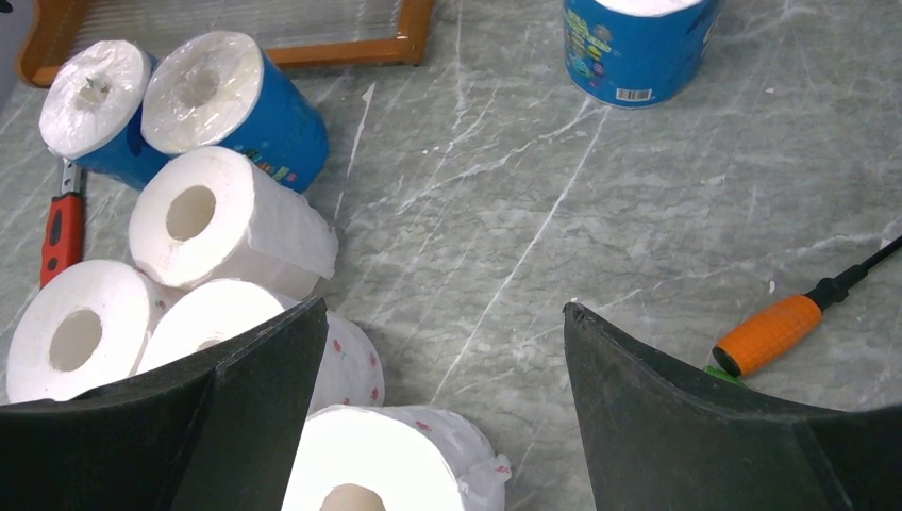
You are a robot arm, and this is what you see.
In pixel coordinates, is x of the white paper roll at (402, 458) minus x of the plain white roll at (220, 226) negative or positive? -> positive
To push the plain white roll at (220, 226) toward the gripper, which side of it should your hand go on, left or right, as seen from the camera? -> left
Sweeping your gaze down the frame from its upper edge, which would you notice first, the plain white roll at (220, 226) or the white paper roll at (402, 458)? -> the plain white roll
